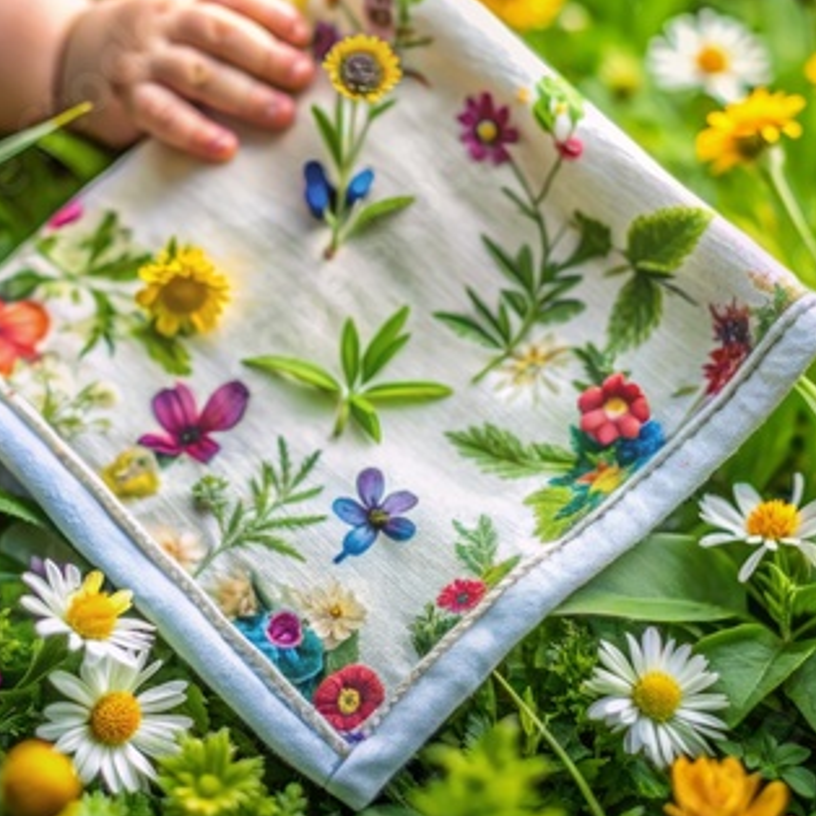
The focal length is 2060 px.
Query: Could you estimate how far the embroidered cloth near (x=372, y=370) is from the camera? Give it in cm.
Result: 74.3 centimetres
